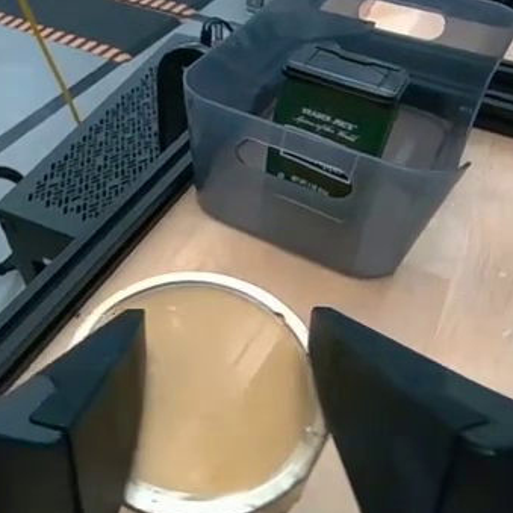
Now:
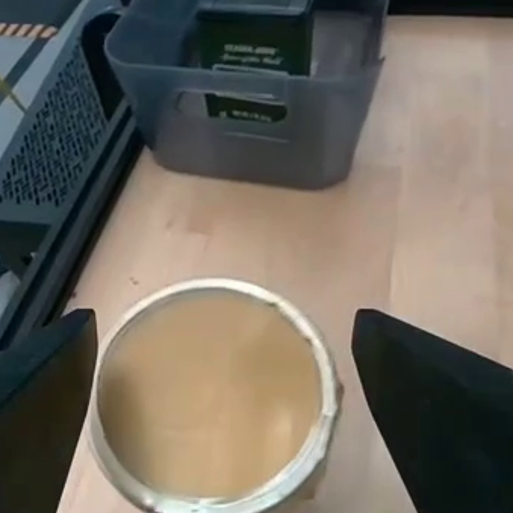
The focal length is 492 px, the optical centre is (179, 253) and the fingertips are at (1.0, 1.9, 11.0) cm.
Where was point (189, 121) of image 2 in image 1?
[245, 172]
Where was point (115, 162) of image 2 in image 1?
[159, 187]
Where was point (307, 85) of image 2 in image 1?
[380, 169]
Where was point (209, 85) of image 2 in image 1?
[277, 141]
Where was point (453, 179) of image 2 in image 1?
[504, 307]
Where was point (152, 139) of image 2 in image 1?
[202, 179]
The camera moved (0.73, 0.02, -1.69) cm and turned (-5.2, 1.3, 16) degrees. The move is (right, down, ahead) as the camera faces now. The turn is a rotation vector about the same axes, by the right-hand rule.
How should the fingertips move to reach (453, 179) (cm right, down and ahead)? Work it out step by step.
Same point in image 1: (504, 307)
Lens distortion: small
Corrected for the turn = (504, 307) rotated by (5.2, -1.3, -16) degrees = (485, 173)
Parallax in x = 485 - 453 = 32 px
Pixels from centre = 485 - 179 = 306 px
Depth = (focal length * move right - pixels from centre * move ahead) / parallax = (492 * 0.73 - 306 * (-1.69)) / 32 = (359.16 - (-517.14)) / 32 = 876.3 / 32 = 27.4 cm
Right of the camera ~ 15.4 cm
Down from the camera ~ -4.2 cm
Offset = (right, down, depth) - fingertips = (15.4, -4.2, 27.4) - (1.0, 1.9, 11.0) = (14.4, -6.1, 16.4) cm
Would closing now pinch that exact spot? no
